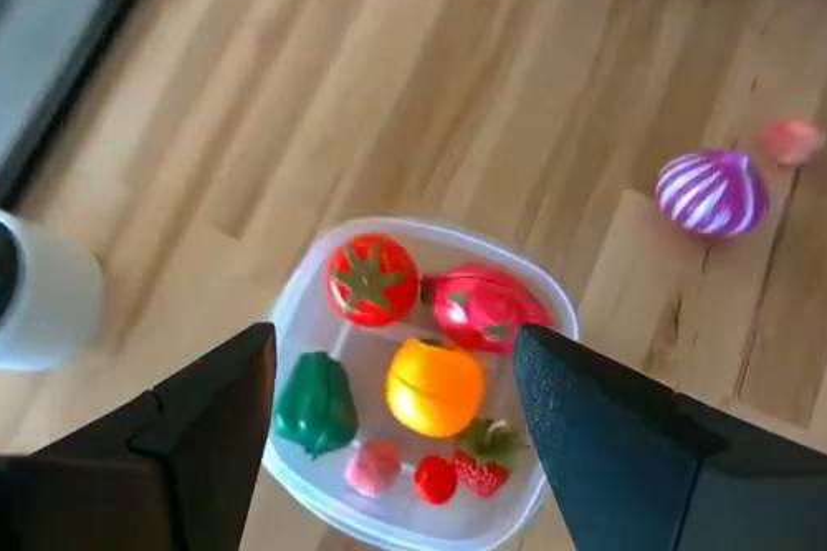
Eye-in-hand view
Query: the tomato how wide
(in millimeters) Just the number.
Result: 50
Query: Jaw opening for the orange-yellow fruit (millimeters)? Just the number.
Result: 51
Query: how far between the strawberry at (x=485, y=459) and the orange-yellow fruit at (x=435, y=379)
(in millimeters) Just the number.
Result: 51
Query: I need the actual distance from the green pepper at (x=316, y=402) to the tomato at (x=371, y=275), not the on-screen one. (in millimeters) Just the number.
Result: 75
